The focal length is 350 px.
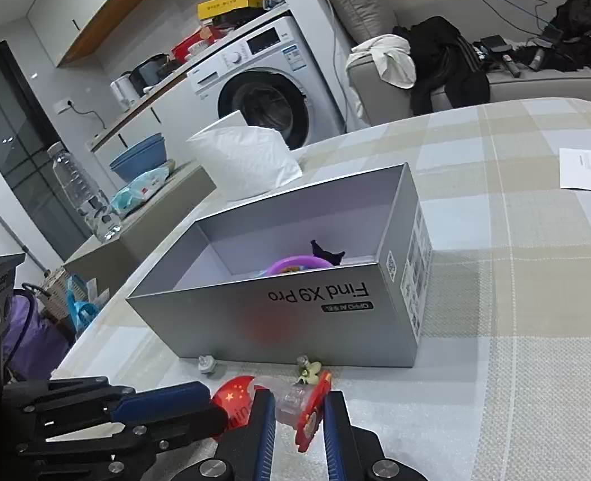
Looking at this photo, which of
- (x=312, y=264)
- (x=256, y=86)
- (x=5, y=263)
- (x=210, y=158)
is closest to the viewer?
(x=5, y=263)

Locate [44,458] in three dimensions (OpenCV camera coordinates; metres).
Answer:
(-0.111, 0.086, 0.097)

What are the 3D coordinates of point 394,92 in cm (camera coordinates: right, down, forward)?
(33.2, -52.8, 110.0)

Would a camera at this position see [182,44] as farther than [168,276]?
Yes

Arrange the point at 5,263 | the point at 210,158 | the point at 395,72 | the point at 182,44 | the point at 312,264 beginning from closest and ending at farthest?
the point at 5,263 < the point at 312,264 < the point at 210,158 < the point at 395,72 < the point at 182,44

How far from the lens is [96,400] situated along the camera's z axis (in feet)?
0.51

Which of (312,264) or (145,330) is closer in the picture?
(312,264)

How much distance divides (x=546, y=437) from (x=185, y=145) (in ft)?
6.65

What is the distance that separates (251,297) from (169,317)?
7.9 centimetres

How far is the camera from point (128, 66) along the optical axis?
2215 millimetres

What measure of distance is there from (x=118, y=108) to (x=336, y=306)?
288.1 centimetres

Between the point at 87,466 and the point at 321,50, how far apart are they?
60.10 inches

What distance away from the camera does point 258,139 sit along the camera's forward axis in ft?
1.65

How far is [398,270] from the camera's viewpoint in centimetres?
14.2

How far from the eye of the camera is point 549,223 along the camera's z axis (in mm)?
189

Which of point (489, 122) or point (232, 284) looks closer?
point (232, 284)

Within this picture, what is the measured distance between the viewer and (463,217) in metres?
0.24

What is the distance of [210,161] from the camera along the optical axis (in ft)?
1.65

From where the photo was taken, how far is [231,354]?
209mm

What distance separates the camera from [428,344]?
0.522 feet

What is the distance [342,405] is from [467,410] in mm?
64

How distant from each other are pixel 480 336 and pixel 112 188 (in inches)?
103.29

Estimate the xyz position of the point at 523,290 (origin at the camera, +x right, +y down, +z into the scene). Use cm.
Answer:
(12.3, 2.1, 15.7)
